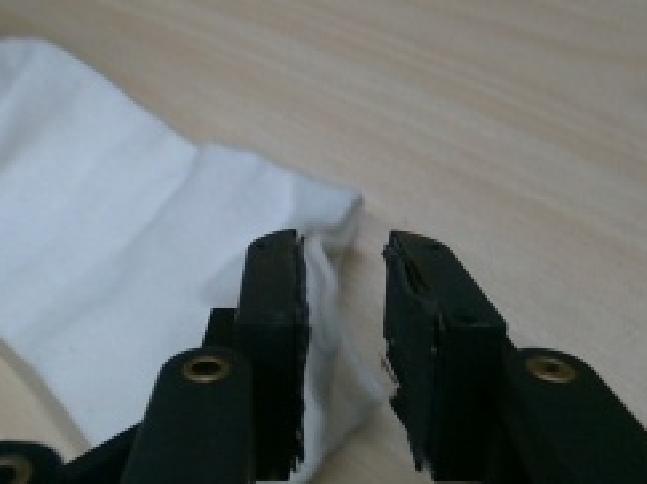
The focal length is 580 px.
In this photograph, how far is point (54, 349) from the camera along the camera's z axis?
0.481ft

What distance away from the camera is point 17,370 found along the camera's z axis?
0.492 ft

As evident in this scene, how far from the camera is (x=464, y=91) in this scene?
0.189 metres

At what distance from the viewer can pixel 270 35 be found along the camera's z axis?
8.21 inches

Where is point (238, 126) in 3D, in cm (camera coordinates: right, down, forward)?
(-2.8, -3.8, 18.8)

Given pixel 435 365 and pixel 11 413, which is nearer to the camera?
pixel 435 365

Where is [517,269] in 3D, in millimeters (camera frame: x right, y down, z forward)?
(51, 7, 155)

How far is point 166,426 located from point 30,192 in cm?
14.4

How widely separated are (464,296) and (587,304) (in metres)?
0.087

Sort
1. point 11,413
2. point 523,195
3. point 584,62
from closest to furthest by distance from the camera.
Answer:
1. point 11,413
2. point 523,195
3. point 584,62

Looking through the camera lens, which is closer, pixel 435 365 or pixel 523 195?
pixel 435 365

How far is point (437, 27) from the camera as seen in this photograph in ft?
0.670

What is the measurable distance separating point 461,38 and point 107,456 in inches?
7.16

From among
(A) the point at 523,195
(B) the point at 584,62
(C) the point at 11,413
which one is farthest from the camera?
(B) the point at 584,62

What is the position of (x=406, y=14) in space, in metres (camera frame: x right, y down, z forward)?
(0.029, -0.082, 0.209)

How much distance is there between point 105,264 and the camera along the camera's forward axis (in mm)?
162

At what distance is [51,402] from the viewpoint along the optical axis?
14.3 cm

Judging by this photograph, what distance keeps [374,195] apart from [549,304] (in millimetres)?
56

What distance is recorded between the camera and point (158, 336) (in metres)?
0.136

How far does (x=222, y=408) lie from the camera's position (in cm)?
6.1

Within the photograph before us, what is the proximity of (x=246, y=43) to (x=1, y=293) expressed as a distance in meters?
0.118

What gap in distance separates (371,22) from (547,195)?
90 millimetres
